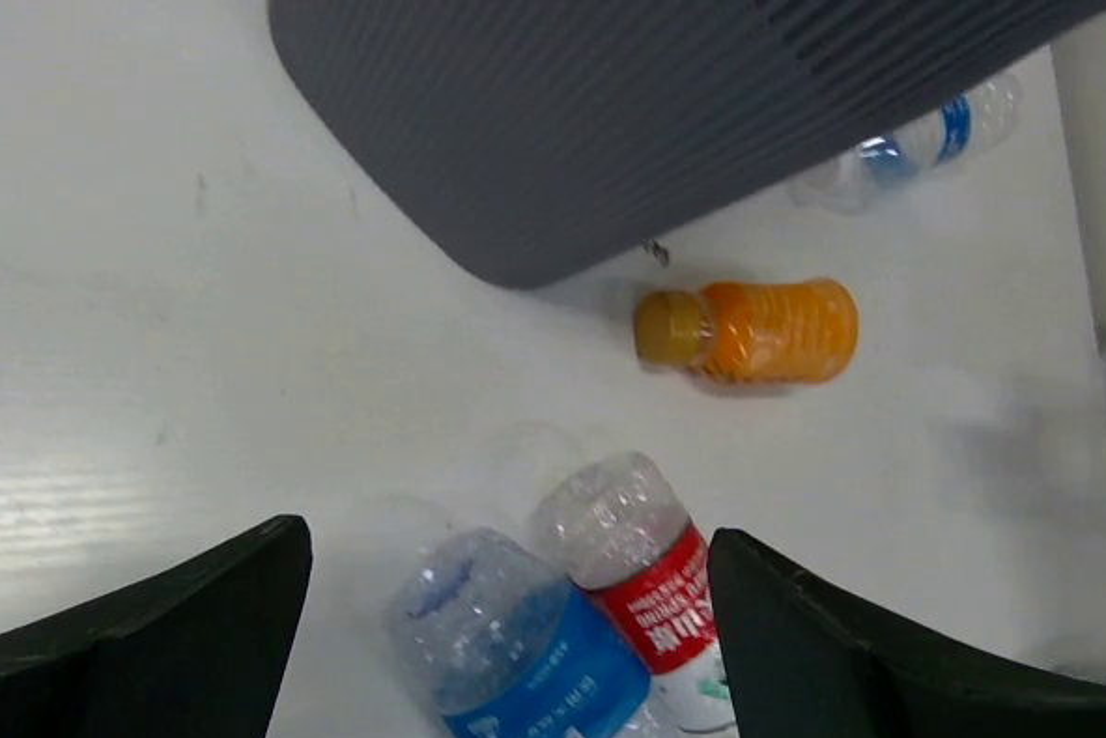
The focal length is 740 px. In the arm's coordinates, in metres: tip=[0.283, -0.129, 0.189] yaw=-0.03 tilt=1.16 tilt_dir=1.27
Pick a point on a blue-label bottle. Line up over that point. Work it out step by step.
Blue-label bottle: at (535, 692)
Where the gripper would land: (294, 569)
Offset right in the picture ≈ 0.087 m
Offset up in the picture ≈ -0.048 m
Picture right, in the arm's axes = (cos(yaw), sin(yaw)) = (cos(-0.03), sin(-0.03)) = (1.000, -0.030)
Picture up, in the arm's axes = (-sin(yaw), cos(yaw)) = (0.030, 1.000)
Move = offset right × picture right + offset up × picture up = 0.087 × (1.000, -0.030) + (-0.048) × (0.030, 1.000) = (0.086, -0.051) m
Goal = tip + move = (0.283, -0.129) + (0.086, -0.051) = (0.369, -0.180) m
Length of the move = √(0.086² + (-0.051)²) = 0.100 m
Lined up before moving (within 0.02 m)? 0.100 ≥ 0.02, so no
